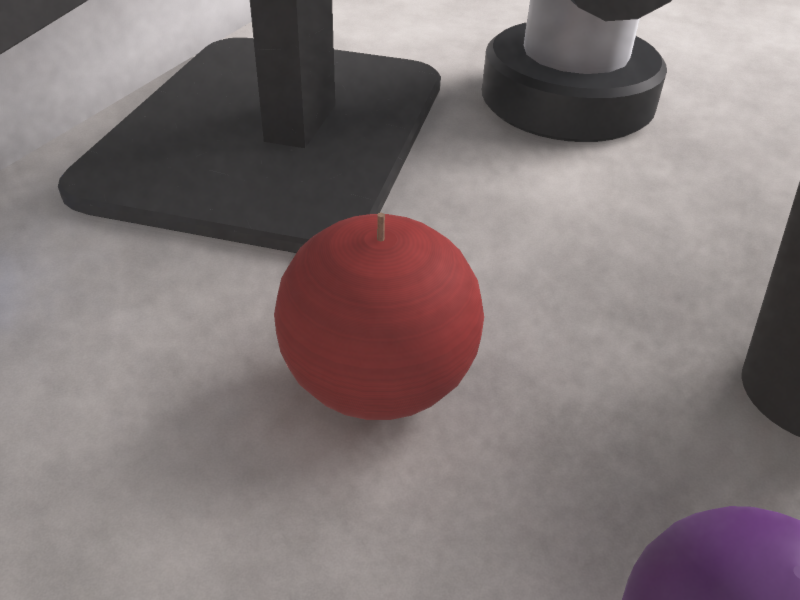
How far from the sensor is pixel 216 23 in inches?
26.58

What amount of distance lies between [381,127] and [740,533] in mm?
320

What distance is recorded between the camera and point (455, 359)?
259mm

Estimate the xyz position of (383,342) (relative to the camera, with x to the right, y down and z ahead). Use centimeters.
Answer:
(-0.5, 1.4, 24.6)

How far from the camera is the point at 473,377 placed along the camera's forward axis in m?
0.310

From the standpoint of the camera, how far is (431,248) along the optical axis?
261mm

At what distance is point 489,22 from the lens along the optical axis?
0.602 m

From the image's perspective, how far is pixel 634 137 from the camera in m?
0.467

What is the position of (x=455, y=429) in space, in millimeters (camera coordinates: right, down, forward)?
(21, 50, 289)

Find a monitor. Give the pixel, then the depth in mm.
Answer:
[222,143], 427 mm

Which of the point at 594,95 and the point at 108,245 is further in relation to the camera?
the point at 594,95

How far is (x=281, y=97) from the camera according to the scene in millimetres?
408

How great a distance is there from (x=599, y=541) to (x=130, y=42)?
0.516 metres

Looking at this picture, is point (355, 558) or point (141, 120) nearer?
point (355, 558)

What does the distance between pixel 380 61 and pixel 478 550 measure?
36.5 cm

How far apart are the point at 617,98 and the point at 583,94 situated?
2.1 cm

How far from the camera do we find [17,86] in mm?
504
